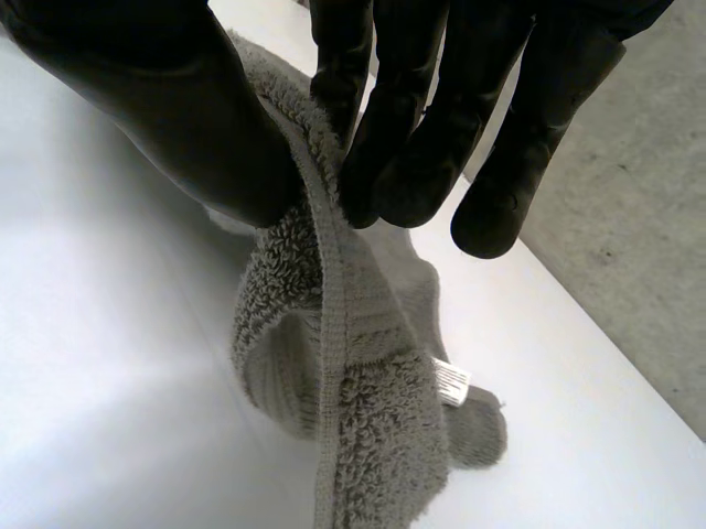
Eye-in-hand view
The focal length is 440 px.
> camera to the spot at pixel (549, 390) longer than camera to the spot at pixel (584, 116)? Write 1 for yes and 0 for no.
0
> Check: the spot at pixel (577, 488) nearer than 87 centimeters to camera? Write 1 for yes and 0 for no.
1
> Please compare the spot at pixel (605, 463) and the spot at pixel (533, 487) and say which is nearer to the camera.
Looks like the spot at pixel (533, 487).
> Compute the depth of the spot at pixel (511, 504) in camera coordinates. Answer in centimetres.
32.1 centimeters or so.
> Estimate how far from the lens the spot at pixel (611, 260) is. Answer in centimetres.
I'd estimate 59.6 centimeters.
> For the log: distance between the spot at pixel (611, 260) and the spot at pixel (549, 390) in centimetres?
Straight line: 25.0 centimeters.
